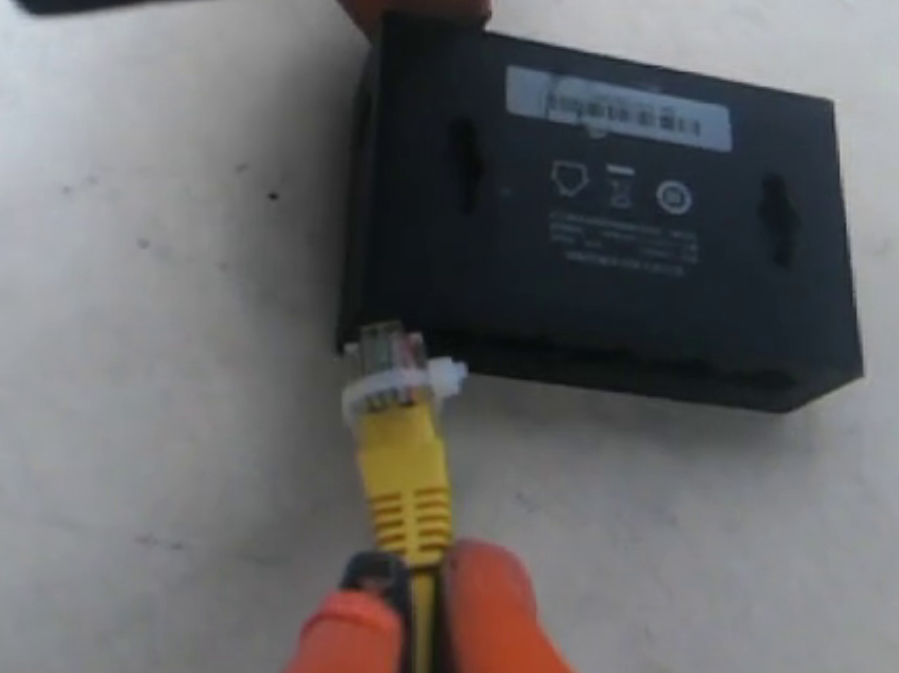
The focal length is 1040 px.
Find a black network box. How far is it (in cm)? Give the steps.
Location: (583, 220)
Opposite edges: (354, 175), (852, 276)
Size in pixels = sqrt((852 - 354)**2 + (276 - 175)**2) = 508 px
Real size ~ 8.3 cm
Distance = focal length * real size / size in pixels = 1040 * 8.3 / 508 = 17.0 cm
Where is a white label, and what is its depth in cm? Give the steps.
Location: (606, 108)
Opposite edges: (507, 88), (731, 132)
Size in pixels = sqrt((731 - 507)**2 + (132 - 88)**2) = 228 px
Real size ~ 4.0 cm
Distance = focal length * real size / size in pixels = 1040 * 4.0 / 228 = 18.2 cm
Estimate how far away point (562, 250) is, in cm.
15.9
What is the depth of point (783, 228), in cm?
17.2
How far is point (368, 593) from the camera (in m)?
0.102
